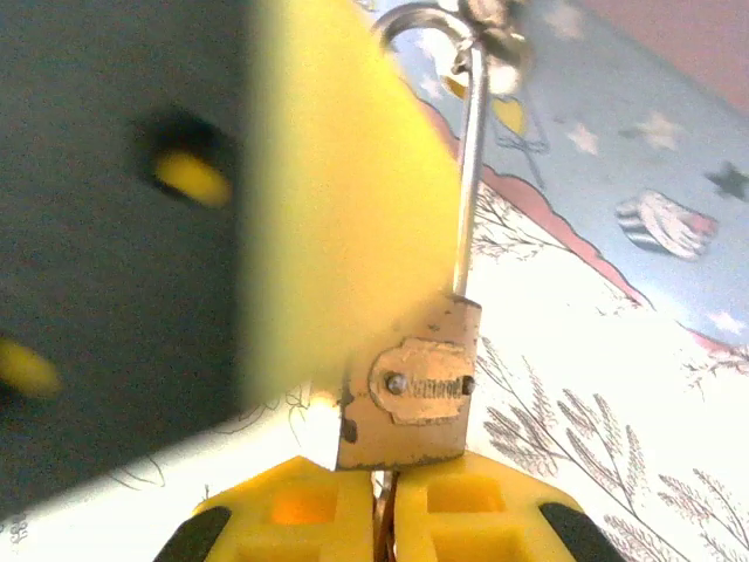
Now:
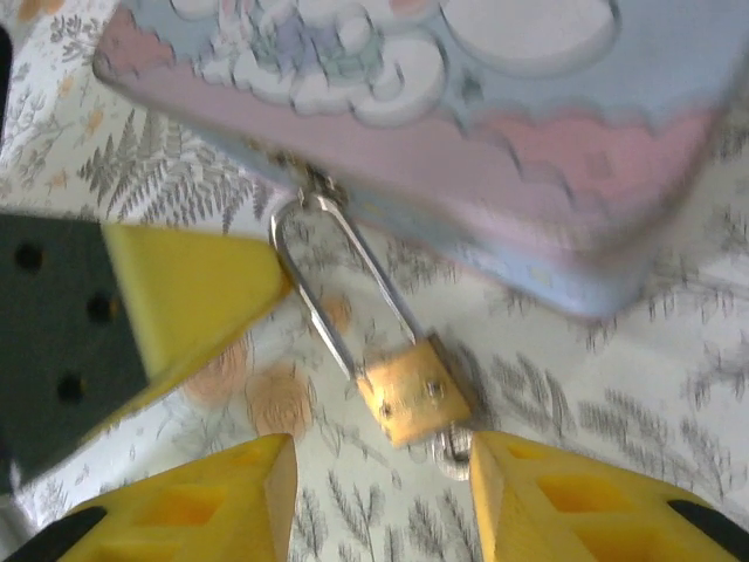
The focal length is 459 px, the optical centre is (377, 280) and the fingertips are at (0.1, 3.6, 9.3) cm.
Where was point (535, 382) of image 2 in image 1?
[610, 432]
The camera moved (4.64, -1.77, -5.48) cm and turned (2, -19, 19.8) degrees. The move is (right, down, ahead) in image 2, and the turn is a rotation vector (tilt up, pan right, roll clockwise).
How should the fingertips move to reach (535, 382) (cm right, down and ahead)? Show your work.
Match in image 1: (610, 432)
Lens distortion: small
With the camera's turn undone = (610, 432) rotated by (-2, 19, -19.8) degrees = (913, 351)
Shift in x = 913 - 535 = 378 px
Pixels from centre = 913 - 377 = 536 px
Depth = (focal length * move right - pixels from centre * move ahead) / shift = (459 * 4.64 - 536 * (-5.48)) / 378 = (2129.76 - (-2937.28)) / 378 = 5067.04 / 378 = 13.4 cm
Right of the camera = (x - centre x) * depth / focal length = (535 - 377) * 13.4 / 459 = 4.6 cm
Down from the camera = (y - centre y) * depth / focal length = (382 - 280) * 13.4 / 459 = 3.0 cm
From the fingertips = (right, down, depth) - fingertips = (4.6, 3.0, 13.4) - (0.1, 3.6, 9.3) = (4.5, -0.6, 4.1) cm
Between the fingers? no
